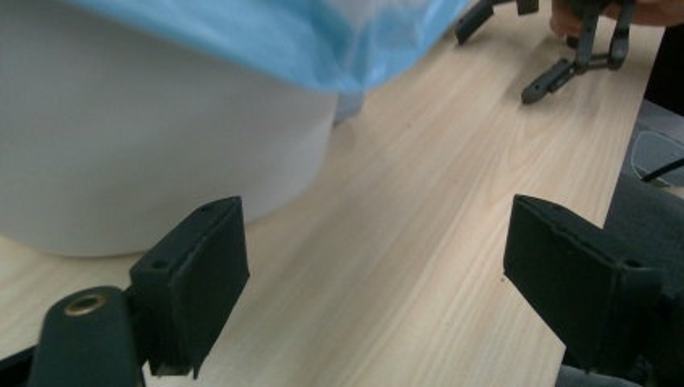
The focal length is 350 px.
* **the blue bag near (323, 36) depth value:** 89 mm
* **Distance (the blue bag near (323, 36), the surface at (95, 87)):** 68 mm
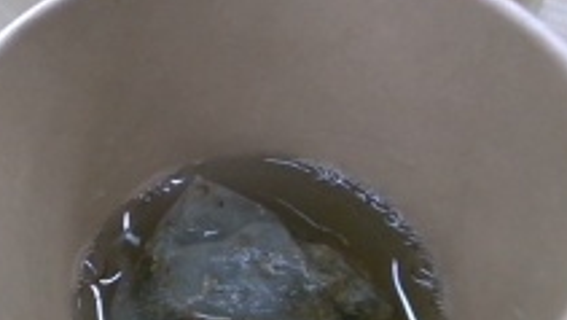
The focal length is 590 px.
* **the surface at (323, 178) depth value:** 94 mm
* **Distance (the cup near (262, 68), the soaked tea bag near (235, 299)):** 38 mm
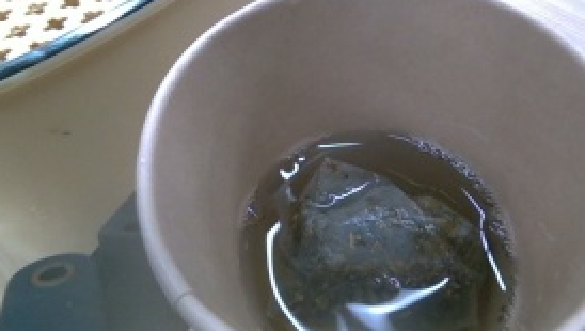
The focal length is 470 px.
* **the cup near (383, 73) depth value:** 109 mm
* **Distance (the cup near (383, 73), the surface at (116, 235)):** 68 mm
